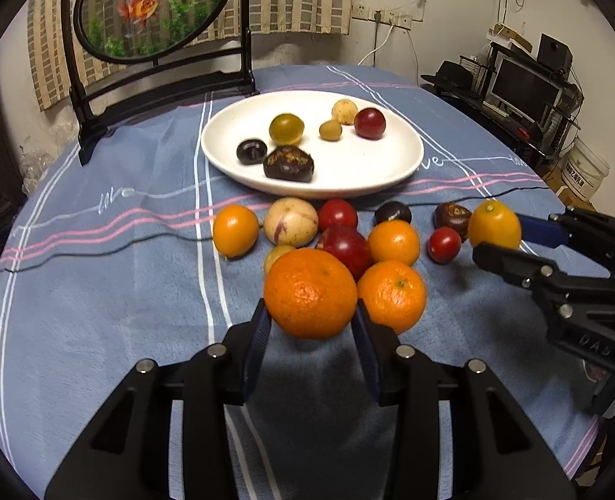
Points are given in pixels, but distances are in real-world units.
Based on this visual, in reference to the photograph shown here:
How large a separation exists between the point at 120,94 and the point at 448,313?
1.300 metres

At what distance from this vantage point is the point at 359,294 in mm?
142

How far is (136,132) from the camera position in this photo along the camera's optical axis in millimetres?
315

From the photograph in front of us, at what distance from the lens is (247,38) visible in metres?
0.308

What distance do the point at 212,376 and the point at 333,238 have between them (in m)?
0.112

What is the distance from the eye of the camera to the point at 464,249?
7.58 inches

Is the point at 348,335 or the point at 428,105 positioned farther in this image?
the point at 428,105

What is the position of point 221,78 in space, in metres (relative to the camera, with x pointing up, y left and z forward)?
(0.319, 0.163, 0.361)

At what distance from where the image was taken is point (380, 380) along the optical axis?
2.74 inches

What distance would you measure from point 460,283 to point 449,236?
40 mm

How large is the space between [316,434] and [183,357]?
92mm

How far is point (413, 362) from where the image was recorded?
71 millimetres

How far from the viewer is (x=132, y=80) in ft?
0.916

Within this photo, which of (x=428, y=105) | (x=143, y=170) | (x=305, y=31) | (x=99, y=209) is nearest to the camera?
(x=99, y=209)

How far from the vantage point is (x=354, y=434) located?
10.9cm

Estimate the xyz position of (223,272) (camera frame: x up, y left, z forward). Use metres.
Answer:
(-0.016, 0.061, 0.173)

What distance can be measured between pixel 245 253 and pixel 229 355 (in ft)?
0.375

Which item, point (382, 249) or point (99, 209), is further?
point (99, 209)

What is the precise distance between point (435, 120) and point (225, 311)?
42.8 cm

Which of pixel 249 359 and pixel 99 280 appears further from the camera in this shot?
pixel 99 280

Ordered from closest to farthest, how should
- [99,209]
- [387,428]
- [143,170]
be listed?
[387,428]
[99,209]
[143,170]

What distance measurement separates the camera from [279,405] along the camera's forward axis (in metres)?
0.119

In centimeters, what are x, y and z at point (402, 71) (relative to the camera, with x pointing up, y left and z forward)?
(94.3, -50.5, 99.2)
